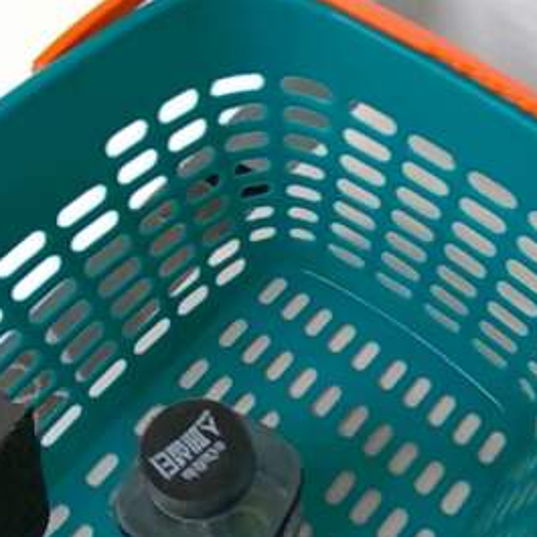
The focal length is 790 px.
> Give your best guess for how wide the printed black cap located at (197,450) is. Measure in cm. Just the number.
3.9
> From the camera's point of view, is the printed black cap located at (197,450) or the teal basket located at (252,203) farther away?
teal basket
